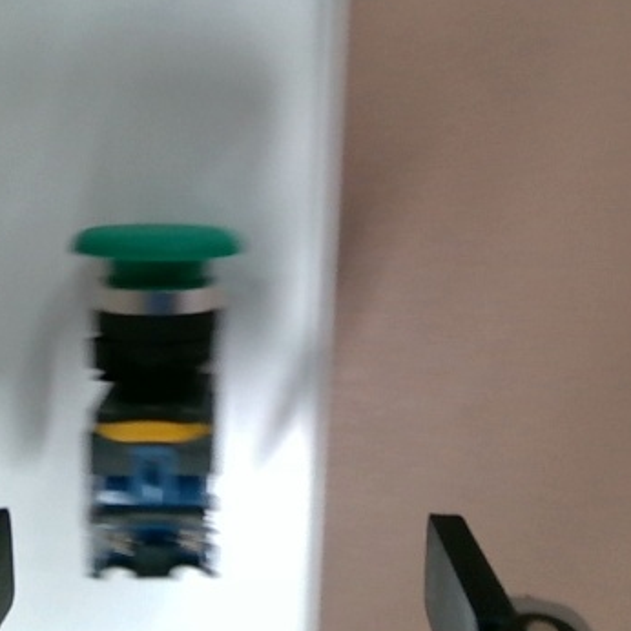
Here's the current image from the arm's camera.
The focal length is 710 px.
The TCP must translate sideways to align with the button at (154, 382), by 1.6 cm to the left.
